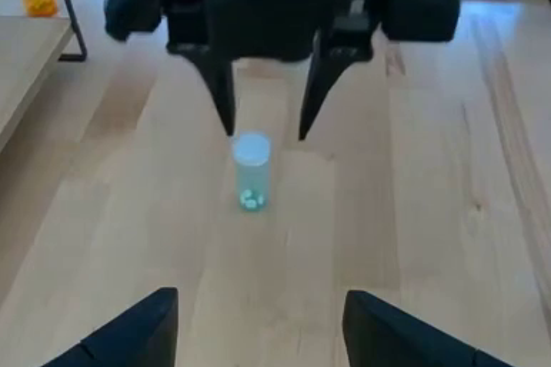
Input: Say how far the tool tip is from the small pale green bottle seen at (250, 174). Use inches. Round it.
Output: 9
